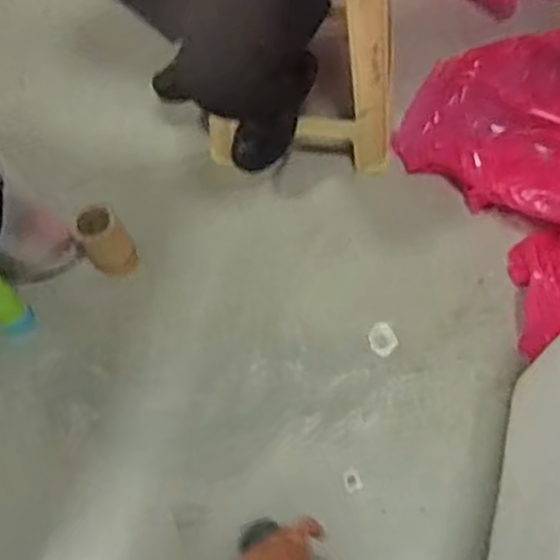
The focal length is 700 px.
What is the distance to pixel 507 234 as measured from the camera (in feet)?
5.206

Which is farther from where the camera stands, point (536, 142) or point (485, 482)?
point (536, 142)

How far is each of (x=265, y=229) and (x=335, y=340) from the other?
31.2cm

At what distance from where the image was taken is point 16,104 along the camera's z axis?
1.839 m

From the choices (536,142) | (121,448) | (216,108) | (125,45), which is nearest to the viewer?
(216,108)

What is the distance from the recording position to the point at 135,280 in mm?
1574

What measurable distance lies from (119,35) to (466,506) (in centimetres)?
135.3

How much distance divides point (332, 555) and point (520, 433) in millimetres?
425

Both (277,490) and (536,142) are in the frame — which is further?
(536,142)

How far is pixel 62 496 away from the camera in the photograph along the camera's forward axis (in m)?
1.412

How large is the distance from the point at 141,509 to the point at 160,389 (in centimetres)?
24.3

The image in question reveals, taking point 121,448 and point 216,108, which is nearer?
point 216,108

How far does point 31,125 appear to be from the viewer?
5.948 ft

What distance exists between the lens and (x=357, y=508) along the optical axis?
133.1cm

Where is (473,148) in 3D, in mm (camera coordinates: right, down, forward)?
(430, -288, 1534)

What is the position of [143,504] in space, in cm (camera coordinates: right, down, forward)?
(-26.3, 44.0, 138.0)

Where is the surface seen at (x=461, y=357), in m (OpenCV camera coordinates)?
(0.386, 0.164, 1.448)

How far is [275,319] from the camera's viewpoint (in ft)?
4.970

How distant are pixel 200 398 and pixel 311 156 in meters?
0.622

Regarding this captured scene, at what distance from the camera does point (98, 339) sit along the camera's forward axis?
152.4cm

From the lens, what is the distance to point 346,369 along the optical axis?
1447 millimetres

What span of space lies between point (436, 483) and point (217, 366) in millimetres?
509

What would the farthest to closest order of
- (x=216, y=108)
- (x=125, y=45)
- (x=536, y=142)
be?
1. (x=125, y=45)
2. (x=536, y=142)
3. (x=216, y=108)
